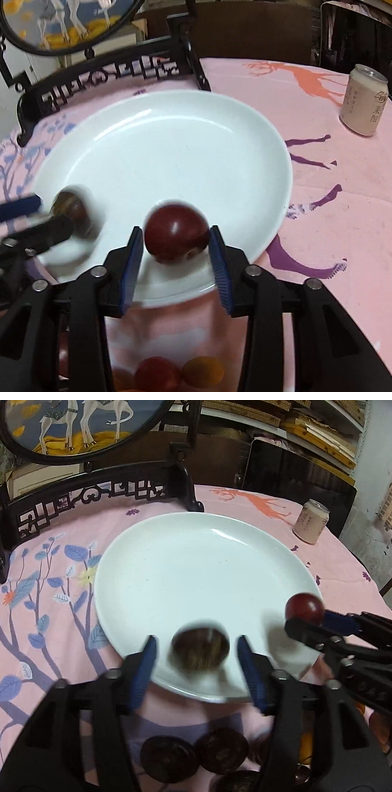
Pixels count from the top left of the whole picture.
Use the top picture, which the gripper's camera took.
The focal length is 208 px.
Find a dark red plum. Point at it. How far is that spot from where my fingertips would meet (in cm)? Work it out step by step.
Where the fingertips would meet: at (179, 236), depth ≈ 12.9 cm
Dark red plum: at (177, 234), depth ≈ 11.5 cm
Forward = object depth - fingertip depth = 11.5 - 12.9 = -1.4 cm
Right of the fingertips ≈ -0.1 cm
Down from the fingertips ≈ -0.5 cm
Total distance = √(forward² + right² + down²) = √((-1.4)² + (-0.1)² + (-0.5)²) = 1.5 cm
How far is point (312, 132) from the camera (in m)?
0.214
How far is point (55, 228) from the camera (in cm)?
12.1
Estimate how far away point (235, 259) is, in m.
0.089
